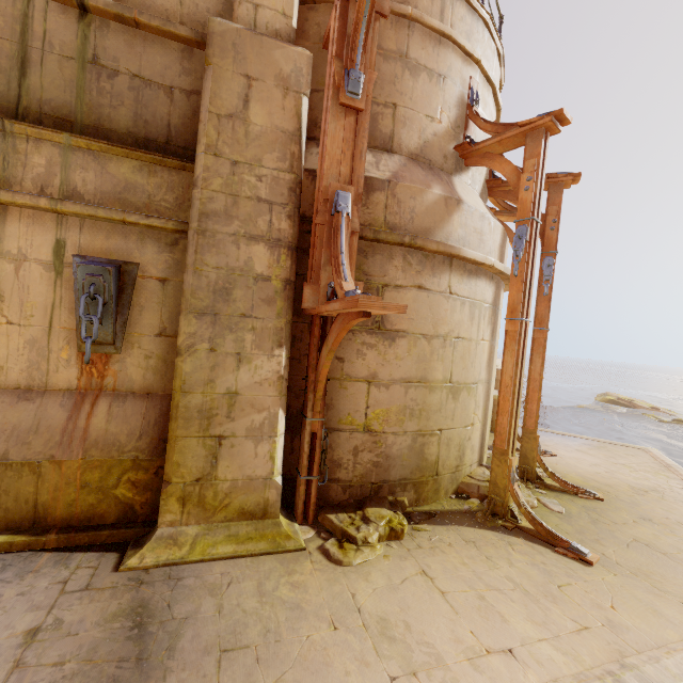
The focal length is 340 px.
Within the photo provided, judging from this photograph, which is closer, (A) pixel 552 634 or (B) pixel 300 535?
(A) pixel 552 634

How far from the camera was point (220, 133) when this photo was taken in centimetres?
350

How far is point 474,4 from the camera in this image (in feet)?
15.9

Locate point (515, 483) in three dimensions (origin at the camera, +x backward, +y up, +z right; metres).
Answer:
(-4.23, -1.76, 2.16)

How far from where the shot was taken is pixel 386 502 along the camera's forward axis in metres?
4.07

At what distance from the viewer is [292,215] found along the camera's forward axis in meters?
3.70

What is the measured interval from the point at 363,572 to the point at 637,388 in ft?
248

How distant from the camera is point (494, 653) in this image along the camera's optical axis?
2391 mm

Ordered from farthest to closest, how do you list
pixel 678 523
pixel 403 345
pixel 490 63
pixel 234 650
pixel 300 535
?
pixel 490 63
pixel 678 523
pixel 403 345
pixel 300 535
pixel 234 650

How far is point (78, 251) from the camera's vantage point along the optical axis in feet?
11.1

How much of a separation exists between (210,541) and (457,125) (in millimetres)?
5985

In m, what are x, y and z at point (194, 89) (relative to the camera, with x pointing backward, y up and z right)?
(-3.82, 2.82, -1.64)

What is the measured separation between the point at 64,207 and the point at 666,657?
6127 mm

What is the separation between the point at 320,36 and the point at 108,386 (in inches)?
193

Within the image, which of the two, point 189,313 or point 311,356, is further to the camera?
point 311,356

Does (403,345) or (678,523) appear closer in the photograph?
(403,345)

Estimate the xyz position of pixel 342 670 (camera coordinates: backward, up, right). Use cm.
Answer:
(-217, -209, 0)

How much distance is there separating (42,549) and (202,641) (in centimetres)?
185

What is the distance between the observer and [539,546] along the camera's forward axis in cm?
376

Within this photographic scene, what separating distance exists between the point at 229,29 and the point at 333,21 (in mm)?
1108

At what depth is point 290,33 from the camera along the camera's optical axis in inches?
154

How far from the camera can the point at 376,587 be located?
2916 millimetres

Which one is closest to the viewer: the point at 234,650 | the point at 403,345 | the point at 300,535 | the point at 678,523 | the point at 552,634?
the point at 234,650
